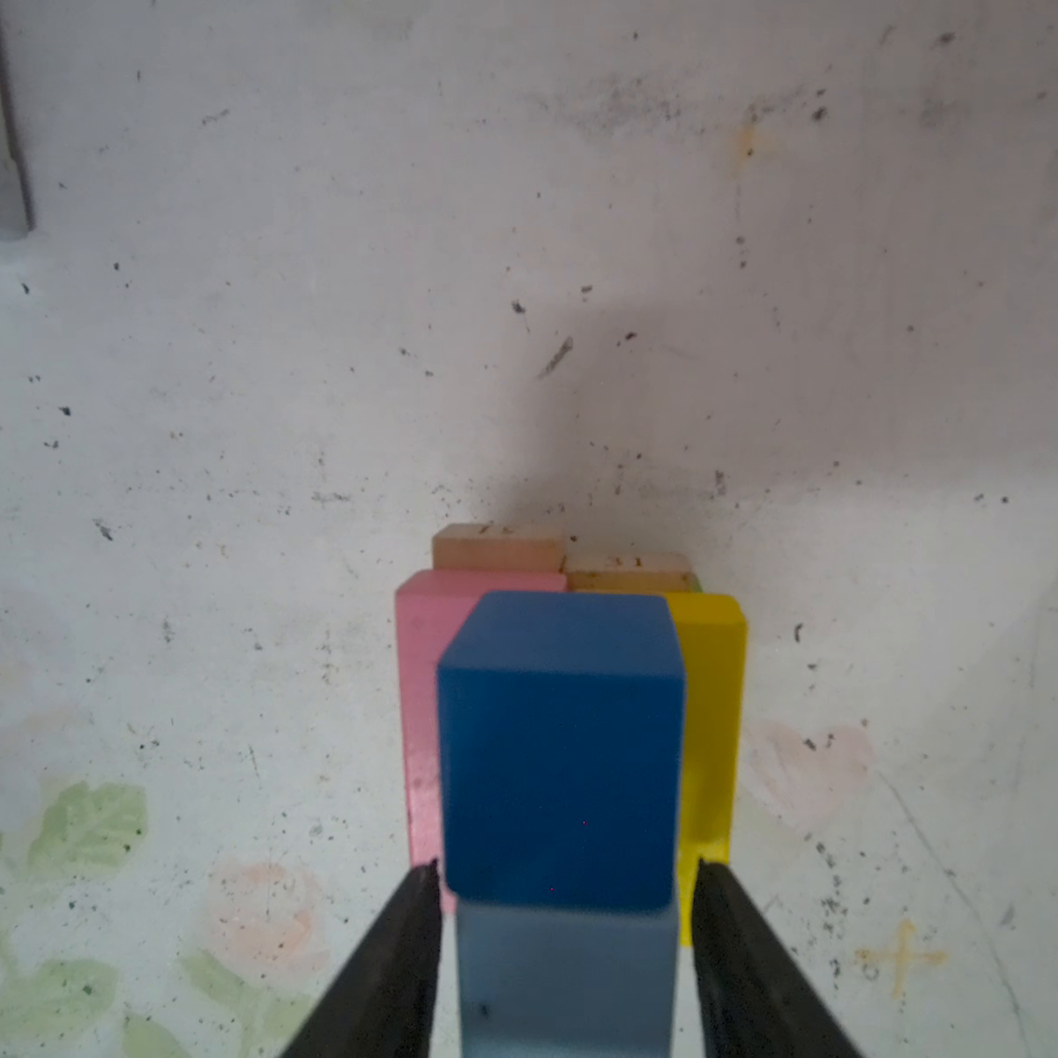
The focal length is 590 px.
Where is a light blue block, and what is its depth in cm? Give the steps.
Position in the image: (567, 979)
Opposite edges: (458, 976), (675, 976)
Size in pixels = 675 − 458 = 217 px
Real size ≈ 2.8 cm
Distance from the camera = focal length × real size / size in pixels = 590 × 2.8 / 217 = 7.6 cm
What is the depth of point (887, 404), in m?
0.14
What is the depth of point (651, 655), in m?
0.07
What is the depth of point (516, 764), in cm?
7.1
